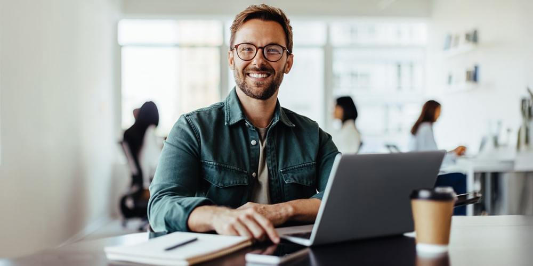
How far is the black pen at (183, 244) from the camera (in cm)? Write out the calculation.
Edge pixels: (164, 250), (198, 238)
Physical size across the view ≈ 6.1 cm
Size in pixels = sqrt((198 - 164)^2 + (250 - 238)^2) = 36 px
Focal length ≈ 550 px
Distance = focal length * physical size / size in pixels = 550 * 6.1 / 36 = 93.2 cm
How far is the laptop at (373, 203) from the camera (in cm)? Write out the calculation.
Edge pixels: (282, 237), (444, 151)
Physical size across the view ≈ 34.7 cm
Size in pixels = sqrt((444 - 282)^2 + (237 - 151)^2) = 183 px
Distance = focal length * physical size / size in pixels = 550 * 34.7 / 183 = 104.3 cm
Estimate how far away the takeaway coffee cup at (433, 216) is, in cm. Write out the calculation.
Edge pixels: (434, 187), (434, 254)
Physical size across the view ≈ 11.7 cm
Size in pixels = 254 - 187 = 67 px
Distance = focal length * physical size / size in pixels = 550 * 11.7 / 67 = 96.0 cm
